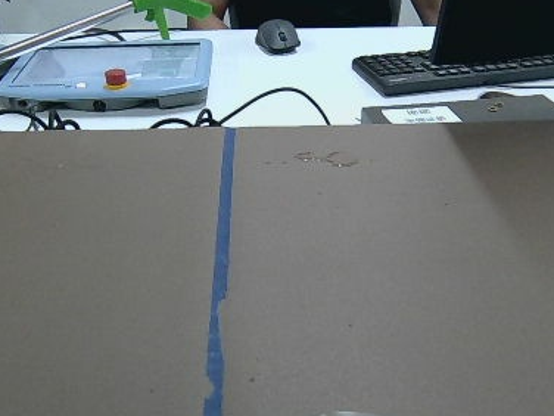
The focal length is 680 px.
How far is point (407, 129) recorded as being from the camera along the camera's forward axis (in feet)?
2.17

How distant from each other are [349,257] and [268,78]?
645 mm

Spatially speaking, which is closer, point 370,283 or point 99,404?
point 99,404

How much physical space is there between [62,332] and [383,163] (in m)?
0.32

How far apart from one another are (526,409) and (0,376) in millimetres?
285

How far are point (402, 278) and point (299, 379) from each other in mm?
119

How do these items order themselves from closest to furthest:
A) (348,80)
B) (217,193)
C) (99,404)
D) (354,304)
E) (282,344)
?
(99,404) → (282,344) → (354,304) → (217,193) → (348,80)

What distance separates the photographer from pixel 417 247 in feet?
1.59

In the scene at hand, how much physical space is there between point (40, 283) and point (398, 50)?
2.911 feet

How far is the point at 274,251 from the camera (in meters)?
0.48

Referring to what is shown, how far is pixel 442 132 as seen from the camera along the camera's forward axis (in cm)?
65.5

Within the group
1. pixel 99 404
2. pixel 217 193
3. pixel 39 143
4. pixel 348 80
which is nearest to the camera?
pixel 99 404

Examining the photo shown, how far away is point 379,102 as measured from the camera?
99.3cm

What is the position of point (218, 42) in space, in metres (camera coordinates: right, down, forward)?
(-0.104, -0.294, 1.235)

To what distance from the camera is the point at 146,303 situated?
1.410 ft

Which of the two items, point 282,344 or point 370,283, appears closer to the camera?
point 282,344

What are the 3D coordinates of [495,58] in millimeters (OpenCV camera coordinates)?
(230, -157, 727)

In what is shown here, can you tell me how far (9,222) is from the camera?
51.5 cm

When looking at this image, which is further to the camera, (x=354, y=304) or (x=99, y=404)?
(x=354, y=304)

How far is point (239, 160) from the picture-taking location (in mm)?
603

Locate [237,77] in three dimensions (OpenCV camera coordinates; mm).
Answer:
(-61, -203, 1078)

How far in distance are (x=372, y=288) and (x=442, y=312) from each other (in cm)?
4.8

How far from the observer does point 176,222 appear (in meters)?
0.52
